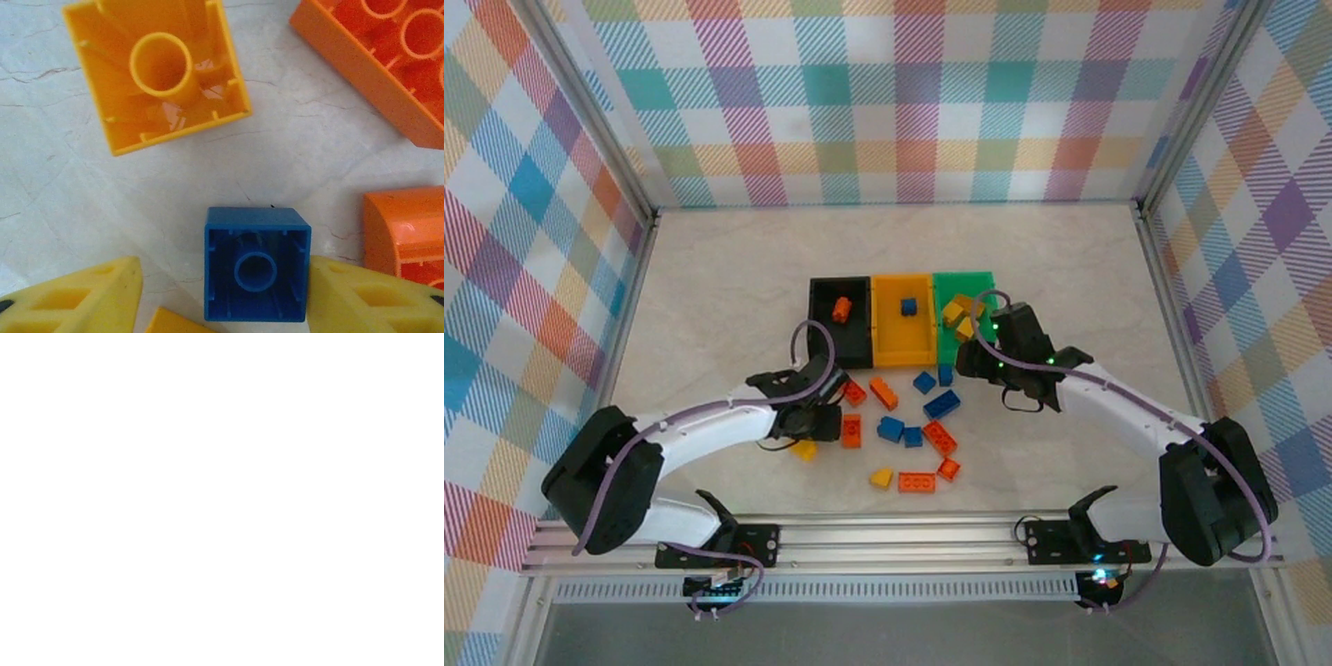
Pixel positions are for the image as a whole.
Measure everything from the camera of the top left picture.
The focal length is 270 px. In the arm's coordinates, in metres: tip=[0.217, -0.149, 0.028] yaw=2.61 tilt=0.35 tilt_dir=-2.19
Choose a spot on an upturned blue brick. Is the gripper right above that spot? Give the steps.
Upturned blue brick: at (257, 264)
Going straight down, the gripper lands at: (220, 270)
Error right in the picture ≈ 0.012 m
Error up in the picture ≈ 0.005 m
Picture right, in the arm's axes = (cos(yaw), sin(yaw)) = (cos(2.61), sin(2.61)) = (-0.862, 0.507)
Picture up, in the arm's axes = (-sin(yaw), cos(yaw)) = (-0.507, -0.862)
Move = error right × picture right + error up × picture up = 0.012 × (-0.862, 0.507) + 0.005 × (-0.507, -0.862) = (-0.013, 0.002) m
Target = tip + move = (0.217, -0.149) + (-0.013, 0.002) = (0.204, -0.147) m
Distance to move = √((-0.013)² + 0.002²) = 0.013 m
Lined up (within 0.02 m)? 0.013 < 0.02, so yes
